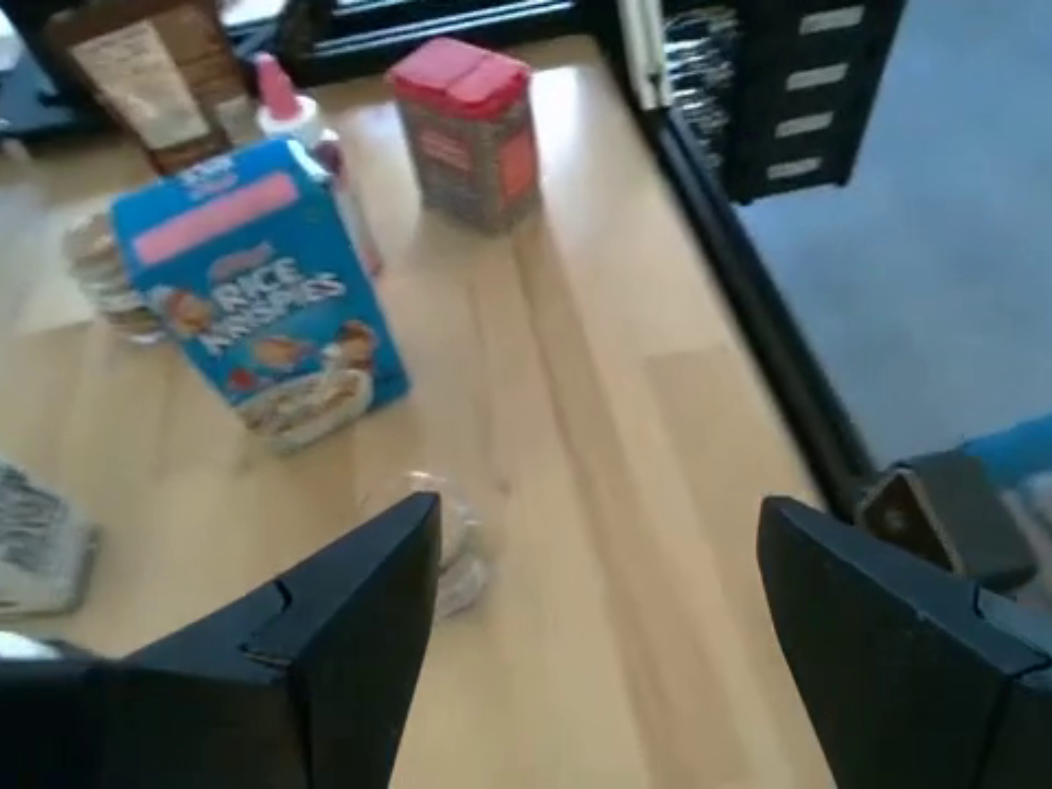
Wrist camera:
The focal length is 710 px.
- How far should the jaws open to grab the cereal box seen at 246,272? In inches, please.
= 2.9
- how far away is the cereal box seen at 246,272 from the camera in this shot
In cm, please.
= 25.2
